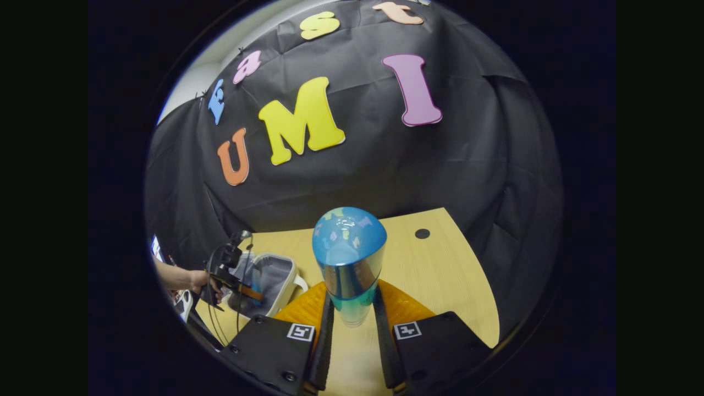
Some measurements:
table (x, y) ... (440, 275)
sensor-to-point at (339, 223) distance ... 8.1cm
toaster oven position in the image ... not visible
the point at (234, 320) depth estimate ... 43.9cm
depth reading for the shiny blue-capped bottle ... 7.1cm
